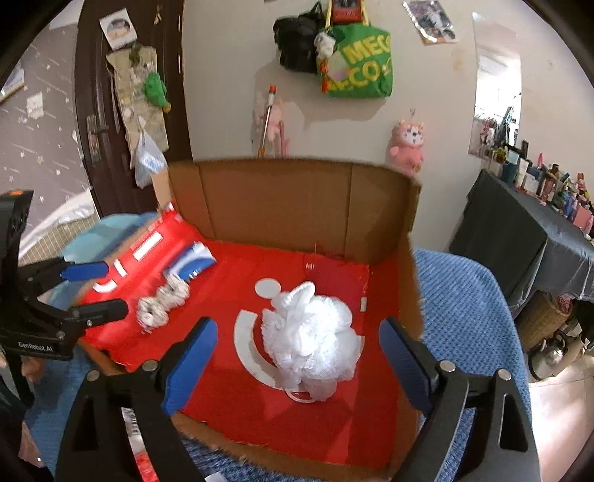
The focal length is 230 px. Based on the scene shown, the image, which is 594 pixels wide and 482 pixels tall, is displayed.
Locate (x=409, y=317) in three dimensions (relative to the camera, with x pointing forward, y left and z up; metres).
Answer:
(0.172, -0.095, -0.051)

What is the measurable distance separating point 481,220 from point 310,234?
1.03 m

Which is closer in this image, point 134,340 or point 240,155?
point 134,340

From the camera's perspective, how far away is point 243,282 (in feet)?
0.94

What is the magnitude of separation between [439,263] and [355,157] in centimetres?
95.9

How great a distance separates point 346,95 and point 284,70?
392 millimetres

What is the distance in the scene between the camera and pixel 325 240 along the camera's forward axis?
0.31 metres

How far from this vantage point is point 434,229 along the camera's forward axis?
116.5 centimetres

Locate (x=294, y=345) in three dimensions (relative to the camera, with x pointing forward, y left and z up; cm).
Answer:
(14.3, 0.2, -5.8)

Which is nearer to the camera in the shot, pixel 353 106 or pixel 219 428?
pixel 219 428

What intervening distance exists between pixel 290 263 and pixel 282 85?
44.68 inches

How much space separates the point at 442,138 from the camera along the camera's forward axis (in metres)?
0.85

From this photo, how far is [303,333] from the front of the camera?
14.4cm

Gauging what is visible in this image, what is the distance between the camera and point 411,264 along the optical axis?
196 mm

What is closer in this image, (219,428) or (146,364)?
(146,364)

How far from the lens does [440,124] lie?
0.82 metres

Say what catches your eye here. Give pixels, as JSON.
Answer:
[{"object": "dark-covered table", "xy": [535, 237]}]

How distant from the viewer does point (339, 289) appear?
9.41 inches
